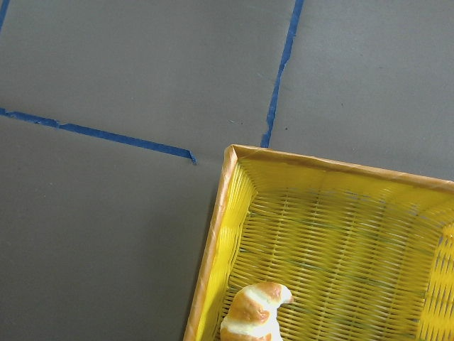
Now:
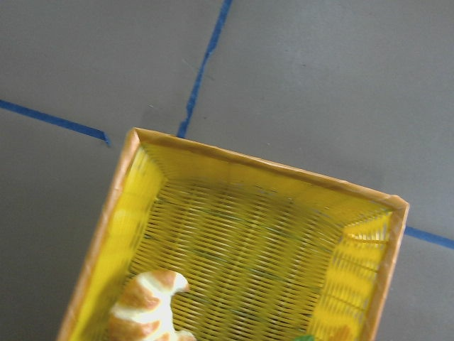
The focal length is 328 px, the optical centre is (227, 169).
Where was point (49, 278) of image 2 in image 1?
[149, 296]
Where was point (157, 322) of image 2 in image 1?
[270, 335]
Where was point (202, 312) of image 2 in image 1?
[305, 322]
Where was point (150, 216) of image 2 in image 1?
[244, 229]
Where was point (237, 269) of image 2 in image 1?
[337, 277]
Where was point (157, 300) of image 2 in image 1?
[267, 313]
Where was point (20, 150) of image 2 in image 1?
[111, 175]
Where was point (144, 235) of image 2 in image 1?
[240, 249]
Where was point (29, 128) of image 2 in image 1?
[117, 154]
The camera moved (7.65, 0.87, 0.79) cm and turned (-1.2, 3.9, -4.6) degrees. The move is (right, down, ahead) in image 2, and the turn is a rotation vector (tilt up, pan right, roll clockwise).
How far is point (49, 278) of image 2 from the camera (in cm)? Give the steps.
Match in image 1: (149, 296)
Lens distortion: small
Corrected for the turn = (149, 296) rotated by (1.2, -3.9, 4.6) degrees = (116, 283)
Disparity in x = 116 - 49 = 67 px
Pixels from centre = 116 - 227 = -111 px
Depth = (focal length * move right - pixels from centre * move ahead) / disparity = (328 * 7.65 - (-111) * 0.79) / 67 = (2509.2 - (-87.69)) / 67 = 2596.89 / 67 = 38.8 cm
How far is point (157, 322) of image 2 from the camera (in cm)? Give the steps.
Match in image 1: (270, 335)
Lens distortion: small
Corrected for the turn = (270, 335) rotated by (1.2, -3.9, 4.6) degrees = (234, 328)
Disparity in x = 234 - 157 = 77 px
Pixels from centre = 234 - 227 = 7 px
Depth = (focal length * move right - pixels from centre * move ahead) / disparity = (328 * 7.65 - 7 * 0.79) / 77 = (2509.2 - 5.53) / 77 = 2503.67 / 77 = 32.5 cm
